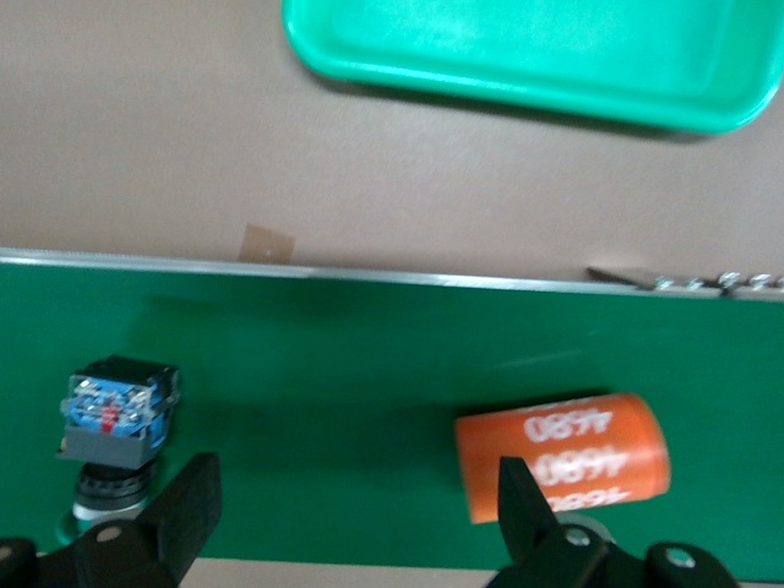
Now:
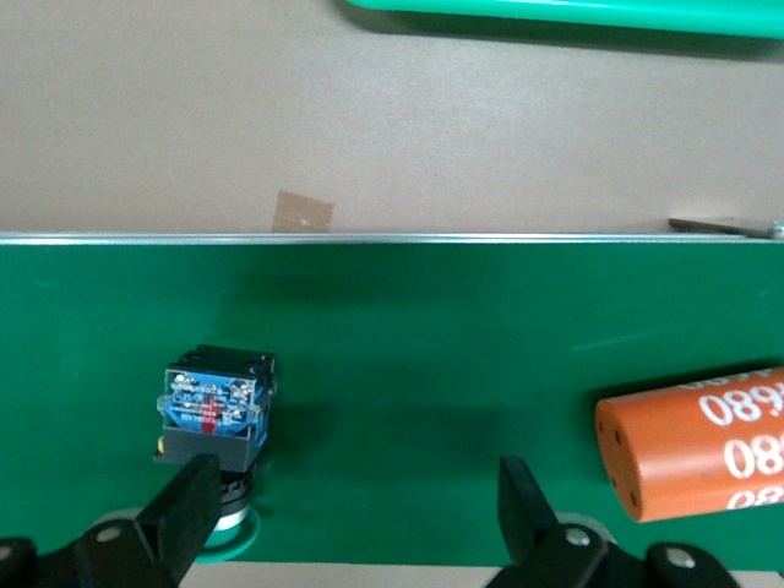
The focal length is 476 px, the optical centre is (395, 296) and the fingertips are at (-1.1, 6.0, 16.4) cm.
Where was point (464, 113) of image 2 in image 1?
[413, 167]
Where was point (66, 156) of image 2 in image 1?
[54, 181]
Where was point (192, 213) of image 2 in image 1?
[167, 238]
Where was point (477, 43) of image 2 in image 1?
[426, 109]
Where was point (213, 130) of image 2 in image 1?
[191, 167]
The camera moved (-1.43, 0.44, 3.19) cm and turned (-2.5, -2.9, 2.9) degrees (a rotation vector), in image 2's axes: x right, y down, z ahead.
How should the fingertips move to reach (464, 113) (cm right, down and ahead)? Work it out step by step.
In image 1: (413, 167)
Lens distortion: small
Without the rotation = (413, 167) rotated by (2.5, 2.9, -2.9) degrees = (430, 143)
Disparity in x = 430 - 464 = -34 px
Pixels from centre = 430 - 395 = 35 px
Depth = (focal length × move right - pixels from centre × move ahead) / disparity = (476 × (-1.43) - 35 × 3.19) / (-34) = (-680.68 - 111.65) / (-34) = -792.33 / (-34) = 23.3 cm
Right of the camera = (x - centre x) × depth / focal length = (464 - 395) × 23.3 / 476 = 3.4 cm
Down from the camera = (y - centre y) × depth / focal length = (113 - 296) × 23.3 / 476 = -9.0 cm
From the fingertips = (right, down, depth) - fingertips = (3.4, -9.0, 23.3) - (-1.1, 6.0, 16.4) = (4.5, -15.0, 6.9) cm
Would closing now pinch that exact spot? no
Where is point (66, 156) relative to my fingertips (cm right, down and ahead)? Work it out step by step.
In image 1: (54, 181)
Lens distortion: small
Without the rotation = (54, 181) rotated by (2.5, 2.9, -2.9) degrees = (80, 180)
Disparity in y = 180 - 156 = 24 px
Pixels from centre = 180 - 296 = -116 px
Depth = (focal length × move down - pixels from centre × move ahead) / disparity = (476 × 0.44 - (-116) × 3.19) / 24 = (209.44 - (-370.04)) / 24 = 579.48 / 24 = 24.1 cm
Right of the camera ≈ -16.9 cm
Down from the camera ≈ -7.2 cm
From the fingertips = (right, down, depth) - fingertips = (-16.9, -7.2, 24.1) - (-1.1, 6.0, 16.4) = (-15.8, -13.2, 7.7) cm
Would closing now pinch that exact spot? no
